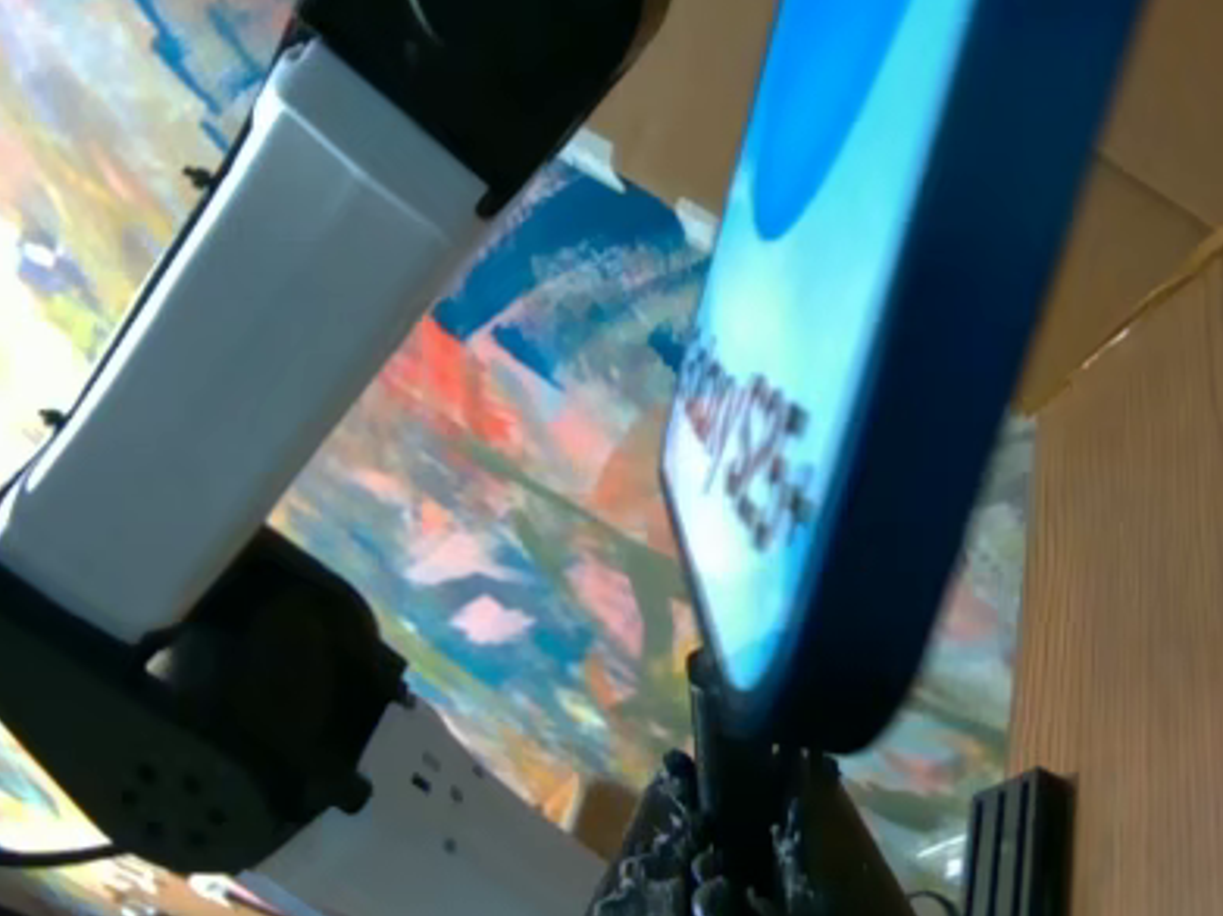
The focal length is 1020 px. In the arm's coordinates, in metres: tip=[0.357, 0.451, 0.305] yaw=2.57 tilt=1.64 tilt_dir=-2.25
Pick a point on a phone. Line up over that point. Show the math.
Phone: at (955, 20)
Going straight down, the gripper lands: below the image
Gap right in the image ≈ 0.063 m
Gap up in the image ≈ -0.028 m (measured in the arm's xy plane; from this camera angle, the point appears above the landing spot)
Image right, in the arm's axes = (cos(yaw), sin(yaw)) = (cos(2.57), sin(2.57)) = (-0.841, 0.541)
Image up, in the arm's axes = (-sin(yaw), cos(yaw)) = (-0.541, -0.841)
Move = gap right × image right + gap up × image up = 0.063 × (-0.841, 0.541) + (-0.028) × (-0.541, -0.841) = (-0.038, 0.058) m
New position = tip + move = (0.357, 0.451) + (-0.038, 0.058) = (0.319, 0.509) m
Length of the move = √((-0.038)² + 0.058²) = 0.069 m
Lined up to begin with (within 0.02 m)? 0.069 ≥ 0.02, so no
